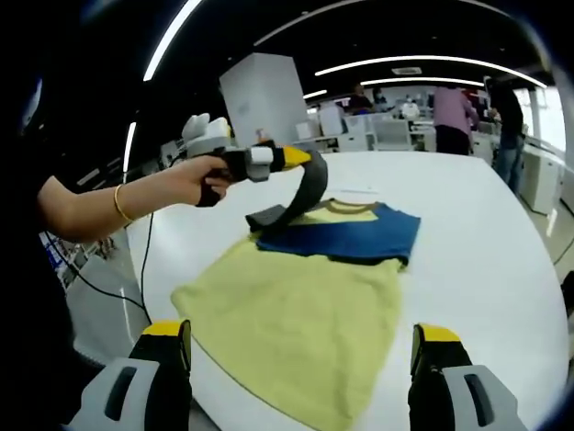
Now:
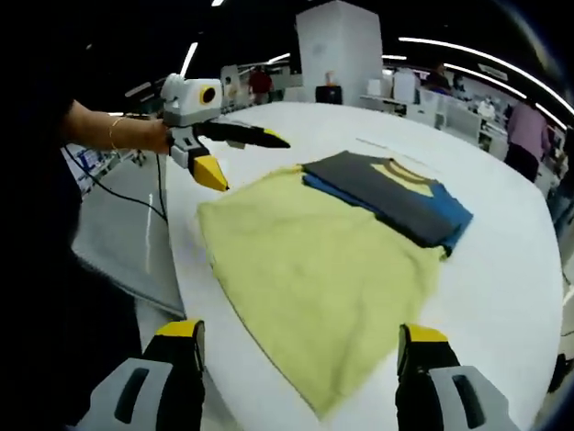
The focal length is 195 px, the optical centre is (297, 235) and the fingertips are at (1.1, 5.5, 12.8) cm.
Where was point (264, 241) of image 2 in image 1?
[239, 312]
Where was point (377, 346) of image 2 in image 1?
[369, 365]
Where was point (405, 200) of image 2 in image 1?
[353, 233]
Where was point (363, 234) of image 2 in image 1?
[322, 278]
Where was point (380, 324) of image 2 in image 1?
[363, 348]
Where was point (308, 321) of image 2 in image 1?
[299, 367]
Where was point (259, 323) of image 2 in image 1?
[260, 384]
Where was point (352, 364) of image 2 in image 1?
[351, 387]
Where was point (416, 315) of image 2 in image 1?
[393, 329]
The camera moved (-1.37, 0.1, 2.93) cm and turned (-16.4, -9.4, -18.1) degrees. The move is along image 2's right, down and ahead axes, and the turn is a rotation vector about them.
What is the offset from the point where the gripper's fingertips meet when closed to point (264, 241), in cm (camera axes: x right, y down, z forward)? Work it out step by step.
Same point in image 1: (239, 312)
Lens distortion: small
With the camera's turn undone = (239, 312) rotated by (16.4, 9.4, 18.1) degrees = (264, 237)
Parallax in y = 237 - 241 = -4 px, too small to triangulate
Depth by eye ≈ 26.2 cm
Right of the camera = (x - centre x) * depth / focal length = (264 - 297) * 26.2 / 195 = -4.4 cm
Down from the camera = (y - centre y) * depth / focal length = (241 - 235) * 26.2 / 195 = 0.8 cm
From the fingertips = (right, down, depth) - fingertips = (-4.4, 0.8, 26.2) - (1.1, 5.5, 12.8) = (-5.5, -4.7, 13.4) cm
Between the fingers? no
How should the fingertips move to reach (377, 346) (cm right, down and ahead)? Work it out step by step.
Same point in image 1: (369, 365)
Lens distortion: too large to triangulate
Depth by eye ≈ 14.6 cm
Right of the camera ≈ 7.3 cm
Down from the camera ≈ 10.2 cm
From the fingertips = (right, down, depth) - fingertips = (7.3, 10.2, 14.6) - (1.1, 5.5, 12.8) = (6.2, 4.7, 1.8) cm
Between the fingers? no
